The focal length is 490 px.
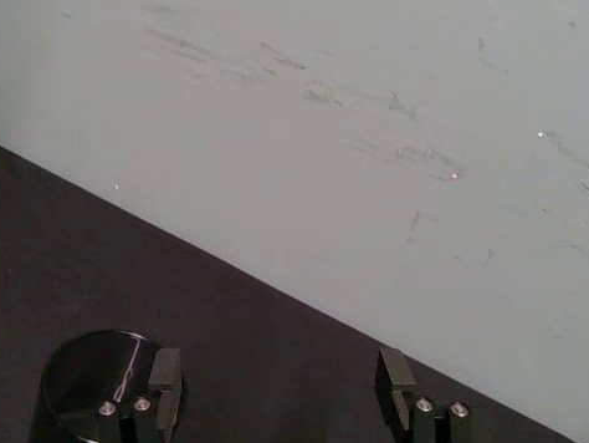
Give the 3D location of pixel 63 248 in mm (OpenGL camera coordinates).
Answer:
(-181, -21, -372)

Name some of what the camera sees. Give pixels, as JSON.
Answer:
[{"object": "dark glass", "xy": [87, 378]}]

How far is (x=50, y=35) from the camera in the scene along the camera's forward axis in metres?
0.419

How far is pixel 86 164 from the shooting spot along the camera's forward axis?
455 mm

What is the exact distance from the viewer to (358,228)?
0.413m

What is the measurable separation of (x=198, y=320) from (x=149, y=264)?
71 millimetres

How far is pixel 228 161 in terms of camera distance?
0.419 metres

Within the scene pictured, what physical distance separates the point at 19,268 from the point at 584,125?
407 millimetres

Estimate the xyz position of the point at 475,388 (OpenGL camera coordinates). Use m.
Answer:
(0.157, -0.146, -0.437)

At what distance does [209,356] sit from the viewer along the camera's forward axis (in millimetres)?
336

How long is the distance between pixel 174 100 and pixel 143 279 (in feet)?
0.505

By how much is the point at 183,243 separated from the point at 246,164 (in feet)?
0.313

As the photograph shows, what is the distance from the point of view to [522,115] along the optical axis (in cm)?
35.4

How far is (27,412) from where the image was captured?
247 mm

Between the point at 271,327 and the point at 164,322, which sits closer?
the point at 164,322

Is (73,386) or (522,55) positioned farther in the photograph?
(522,55)

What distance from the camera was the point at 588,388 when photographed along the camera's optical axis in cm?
41.5

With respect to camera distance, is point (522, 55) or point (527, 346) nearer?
point (522, 55)
